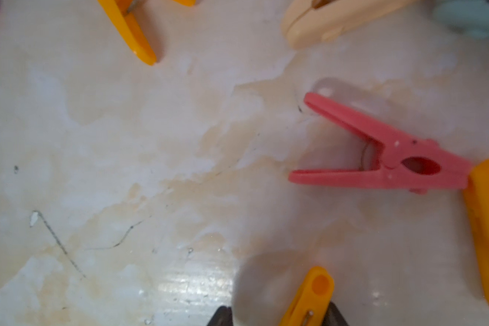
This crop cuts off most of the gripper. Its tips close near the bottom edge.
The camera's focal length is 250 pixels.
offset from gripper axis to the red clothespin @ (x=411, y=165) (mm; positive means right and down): (45, -55)
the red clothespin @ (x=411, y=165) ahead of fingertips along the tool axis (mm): 16
